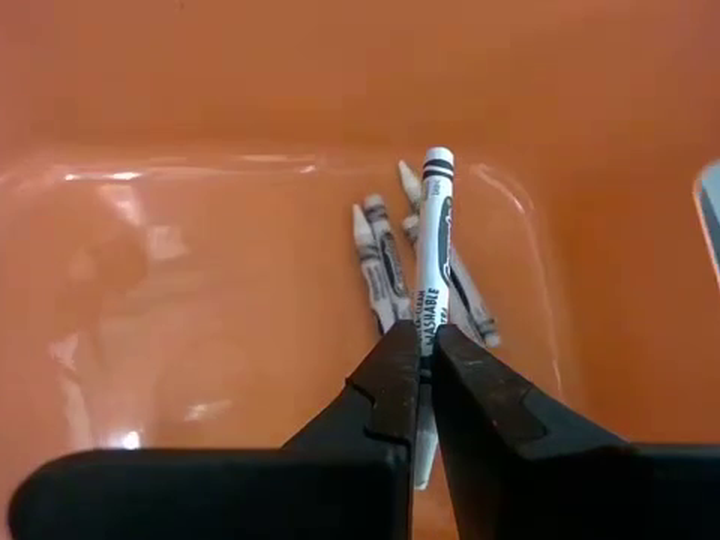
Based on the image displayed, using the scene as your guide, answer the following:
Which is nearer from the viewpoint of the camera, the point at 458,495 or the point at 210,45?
the point at 458,495

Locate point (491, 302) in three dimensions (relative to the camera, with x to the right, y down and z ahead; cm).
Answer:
(5.9, 1.4, 21.4)

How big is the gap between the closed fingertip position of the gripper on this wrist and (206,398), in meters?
0.11

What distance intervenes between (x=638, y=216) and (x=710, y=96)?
46 mm

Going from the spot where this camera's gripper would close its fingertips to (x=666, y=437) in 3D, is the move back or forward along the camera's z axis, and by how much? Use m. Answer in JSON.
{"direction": "forward", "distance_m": 0.051}

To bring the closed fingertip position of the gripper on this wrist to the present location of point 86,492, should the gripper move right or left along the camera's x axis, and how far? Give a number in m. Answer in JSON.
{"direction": "left", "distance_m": 0.036}

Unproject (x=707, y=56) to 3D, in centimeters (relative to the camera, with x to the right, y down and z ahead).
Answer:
(11.1, -6.8, 14.7)

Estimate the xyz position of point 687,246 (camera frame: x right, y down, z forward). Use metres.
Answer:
(0.112, -0.008, 0.159)

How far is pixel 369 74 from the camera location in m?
0.18

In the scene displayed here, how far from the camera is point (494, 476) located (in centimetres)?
6.5

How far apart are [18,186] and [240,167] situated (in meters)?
0.08

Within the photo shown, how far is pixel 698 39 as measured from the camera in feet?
0.48

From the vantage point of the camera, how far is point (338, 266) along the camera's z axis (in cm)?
20.8

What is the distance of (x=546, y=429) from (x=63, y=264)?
0.19 meters

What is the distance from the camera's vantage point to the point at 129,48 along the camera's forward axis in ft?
0.53

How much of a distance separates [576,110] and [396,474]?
0.627ft

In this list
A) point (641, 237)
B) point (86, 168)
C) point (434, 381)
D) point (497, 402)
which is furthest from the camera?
point (86, 168)

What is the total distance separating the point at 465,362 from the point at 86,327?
15.6cm

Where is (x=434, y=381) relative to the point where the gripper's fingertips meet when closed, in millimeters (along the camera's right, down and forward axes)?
(-2, 4, -13)

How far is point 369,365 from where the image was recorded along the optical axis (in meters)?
0.08

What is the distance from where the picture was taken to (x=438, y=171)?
0.368 feet

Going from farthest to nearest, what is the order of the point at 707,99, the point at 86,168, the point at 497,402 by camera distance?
the point at 86,168, the point at 707,99, the point at 497,402

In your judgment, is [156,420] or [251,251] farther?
[251,251]

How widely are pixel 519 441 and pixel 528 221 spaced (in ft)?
0.60

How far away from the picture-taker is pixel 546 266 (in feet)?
0.72

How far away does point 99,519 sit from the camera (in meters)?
0.04
